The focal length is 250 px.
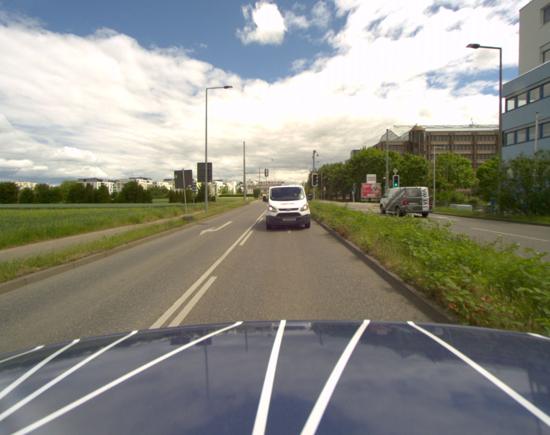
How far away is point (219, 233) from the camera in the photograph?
11.0 meters

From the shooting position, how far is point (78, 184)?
58.3 meters

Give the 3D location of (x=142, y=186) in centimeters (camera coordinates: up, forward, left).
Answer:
(728, 5801, 3057)

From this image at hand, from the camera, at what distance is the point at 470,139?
74775 mm

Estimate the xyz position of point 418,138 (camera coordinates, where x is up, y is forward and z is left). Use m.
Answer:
(24.40, 73.06, -44.70)

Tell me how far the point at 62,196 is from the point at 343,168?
6990 centimetres

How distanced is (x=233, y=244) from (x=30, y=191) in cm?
7506

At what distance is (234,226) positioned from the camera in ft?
44.0

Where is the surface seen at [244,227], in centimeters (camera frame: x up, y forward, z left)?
(-48, 1292, 155)

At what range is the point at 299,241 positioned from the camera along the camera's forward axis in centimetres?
901

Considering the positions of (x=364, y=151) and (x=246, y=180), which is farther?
(x=364, y=151)

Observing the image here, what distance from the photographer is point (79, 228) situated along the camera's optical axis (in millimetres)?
15766

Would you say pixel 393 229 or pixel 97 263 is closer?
pixel 97 263

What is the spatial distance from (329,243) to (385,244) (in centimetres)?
299

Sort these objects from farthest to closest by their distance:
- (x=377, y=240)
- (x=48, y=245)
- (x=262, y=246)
(x=48, y=245), (x=262, y=246), (x=377, y=240)

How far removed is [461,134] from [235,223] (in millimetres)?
89718

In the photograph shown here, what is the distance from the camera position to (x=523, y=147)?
23287 millimetres

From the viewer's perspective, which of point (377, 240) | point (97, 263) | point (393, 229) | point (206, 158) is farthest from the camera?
point (206, 158)

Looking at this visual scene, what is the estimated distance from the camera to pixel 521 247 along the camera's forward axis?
7220 millimetres

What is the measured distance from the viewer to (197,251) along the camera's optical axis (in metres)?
7.72

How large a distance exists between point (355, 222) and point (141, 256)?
7115 millimetres

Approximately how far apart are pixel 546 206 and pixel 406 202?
6.42 metres

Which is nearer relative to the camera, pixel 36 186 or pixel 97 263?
pixel 97 263
